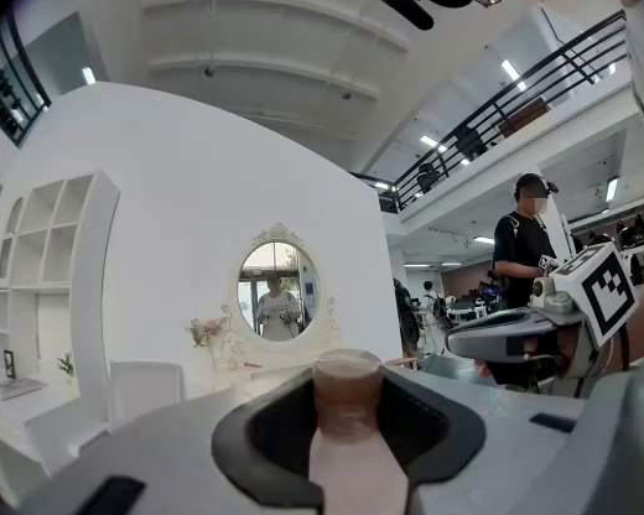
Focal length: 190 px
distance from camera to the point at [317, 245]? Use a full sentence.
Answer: In this image, the depth of the point at [317, 245] is roughly 1.21 meters.
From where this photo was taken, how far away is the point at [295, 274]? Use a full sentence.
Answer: The distance from the camera to the point at [295, 274] is 1.13 meters.
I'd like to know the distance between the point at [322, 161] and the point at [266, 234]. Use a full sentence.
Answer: The straight-line distance between the point at [322, 161] and the point at [266, 234] is 0.83 meters.
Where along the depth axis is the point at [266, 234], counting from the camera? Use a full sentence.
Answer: Looking through the camera, the point at [266, 234] is about 1.10 meters away.
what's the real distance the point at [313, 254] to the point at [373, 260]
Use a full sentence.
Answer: A string stretched from the point at [313, 254] to the point at [373, 260] would measure 0.47 meters.
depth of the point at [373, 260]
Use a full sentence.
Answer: The distance between the lens and the point at [373, 260] is 1.35 meters.
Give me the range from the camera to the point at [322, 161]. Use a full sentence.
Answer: The distance from the camera to the point at [322, 161] comes out to 1.49 meters.
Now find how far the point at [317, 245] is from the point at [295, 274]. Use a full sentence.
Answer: The point at [295, 274] and the point at [317, 245] sit about 0.23 meters from each other.
